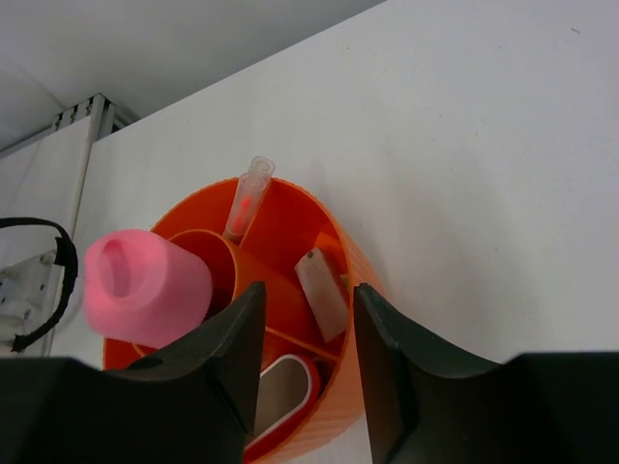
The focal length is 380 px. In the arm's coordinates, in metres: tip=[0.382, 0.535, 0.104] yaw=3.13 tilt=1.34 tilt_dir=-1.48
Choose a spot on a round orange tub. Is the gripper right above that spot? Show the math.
Round orange tub: pixel (291, 224)
Going straight down, the gripper lands at: (378, 343)
Gap right in the picture ≈ -0.029 m
Gap up in the picture ≈ 0.057 m
Picture right, in the arm's axes = (cos(yaw), sin(yaw)) = (cos(3.13), sin(3.13)) = (-1.000, 0.012)
Picture up, in the arm's axes = (-sin(yaw), cos(yaw)) = (-0.012, -1.000)
Move = gap right * picture right + gap up * picture up = -0.029 * (-1.000, 0.012) + 0.057 * (-0.012, -1.000) = (0.028, -0.057) m
Goal = tip + move = (0.382, 0.535) + (0.028, -0.057) = (0.410, 0.478) m
Distance to move = sqrt(0.028^2 + (-0.057)^2) = 0.064 m
Lined up (within 0.02 m)? 0.064 >= 0.02, so no
